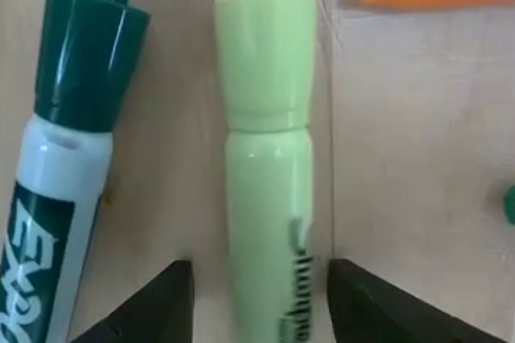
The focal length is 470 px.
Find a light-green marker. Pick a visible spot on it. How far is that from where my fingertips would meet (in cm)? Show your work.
Where the fingertips would meet: pixel (260, 275), depth ≈ 10.9 cm
Light-green marker: pixel (266, 16), depth ≈ 7.8 cm
Forward = object depth - fingertip depth = 7.8 - 10.9 = -3.1 cm
Right of the fingertips ≈ -0.2 cm
Down from the fingertips ≈ -4.9 cm
Distance = √(forward² + right² + down²) = √((-3.1)² + (-0.2)² + (-4.9)²) = 5.8 cm
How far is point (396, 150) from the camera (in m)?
0.098
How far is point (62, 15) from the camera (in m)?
0.076
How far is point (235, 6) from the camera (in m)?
0.078
